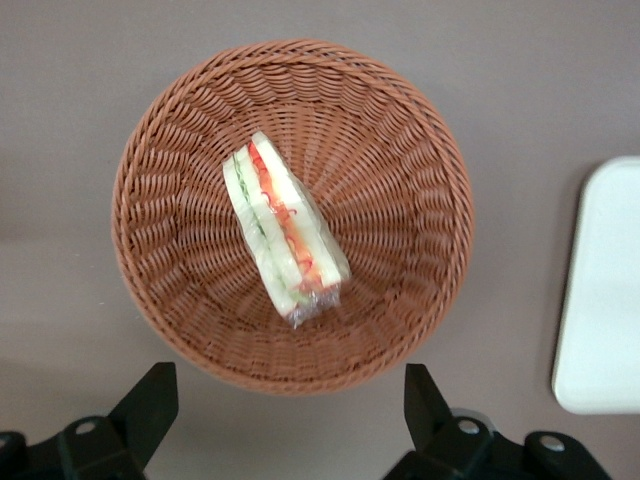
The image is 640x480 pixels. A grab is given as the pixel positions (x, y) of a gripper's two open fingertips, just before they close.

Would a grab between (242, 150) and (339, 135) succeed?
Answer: No

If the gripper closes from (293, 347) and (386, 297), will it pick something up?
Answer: No

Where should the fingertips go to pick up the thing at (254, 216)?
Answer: [[244, 273], [336, 216]]

